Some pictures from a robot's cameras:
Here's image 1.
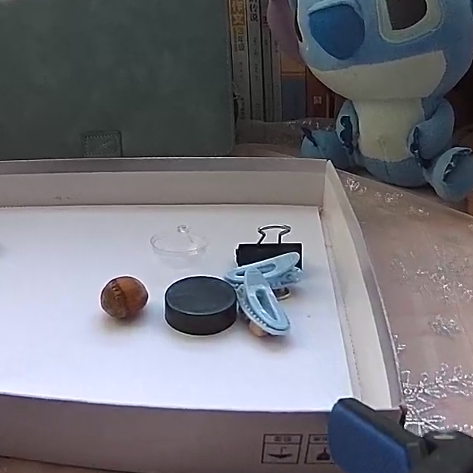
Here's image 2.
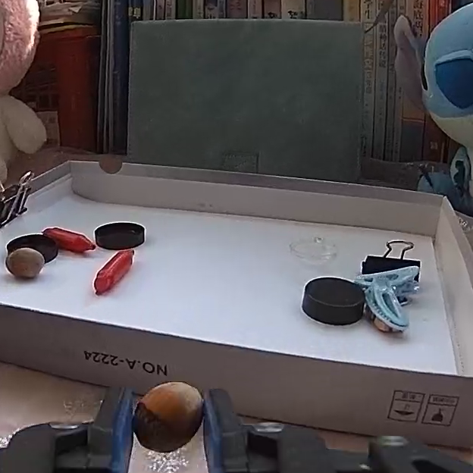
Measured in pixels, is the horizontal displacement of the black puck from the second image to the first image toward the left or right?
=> left
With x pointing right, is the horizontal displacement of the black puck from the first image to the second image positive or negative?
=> positive
